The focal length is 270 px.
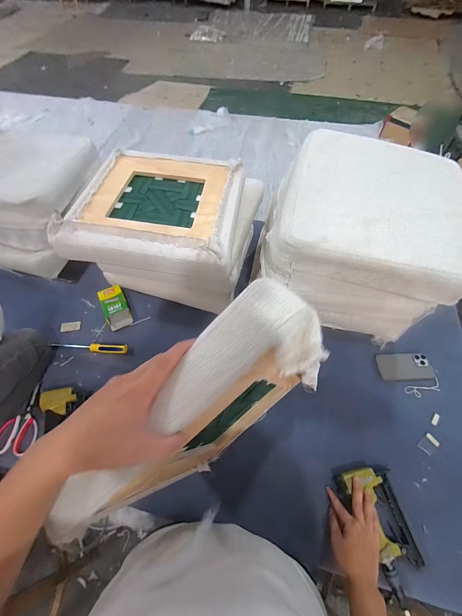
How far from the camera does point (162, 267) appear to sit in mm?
689

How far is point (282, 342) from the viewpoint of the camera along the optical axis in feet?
1.008

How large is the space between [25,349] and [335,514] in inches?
35.37

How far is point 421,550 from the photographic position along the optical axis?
1.994 feet

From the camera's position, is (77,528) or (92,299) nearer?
(77,528)

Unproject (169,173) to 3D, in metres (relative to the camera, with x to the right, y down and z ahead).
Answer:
(-0.195, -0.423, 0.840)

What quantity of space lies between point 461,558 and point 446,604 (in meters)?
0.098

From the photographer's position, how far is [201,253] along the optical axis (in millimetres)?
650

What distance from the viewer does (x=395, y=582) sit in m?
0.580

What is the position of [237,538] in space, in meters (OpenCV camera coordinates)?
(0.011, 0.370, 0.428)

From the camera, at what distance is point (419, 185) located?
2.248 ft

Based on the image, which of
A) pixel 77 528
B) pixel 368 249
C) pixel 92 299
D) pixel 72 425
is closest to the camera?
pixel 72 425

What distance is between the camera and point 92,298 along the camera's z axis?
3.197 feet

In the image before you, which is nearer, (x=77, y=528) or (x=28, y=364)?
(x=77, y=528)

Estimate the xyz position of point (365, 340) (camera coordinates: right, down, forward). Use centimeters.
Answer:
(45.1, 11.0, 89.6)

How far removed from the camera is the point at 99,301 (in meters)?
0.941

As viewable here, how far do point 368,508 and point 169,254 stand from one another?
2.495 feet

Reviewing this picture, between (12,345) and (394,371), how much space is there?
1097 mm

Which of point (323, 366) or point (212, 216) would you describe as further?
point (323, 366)

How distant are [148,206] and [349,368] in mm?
773

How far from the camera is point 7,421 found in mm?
751

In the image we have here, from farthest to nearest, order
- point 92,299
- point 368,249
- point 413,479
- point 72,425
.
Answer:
point 92,299
point 413,479
point 368,249
point 72,425

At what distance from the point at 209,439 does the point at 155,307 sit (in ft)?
1.756
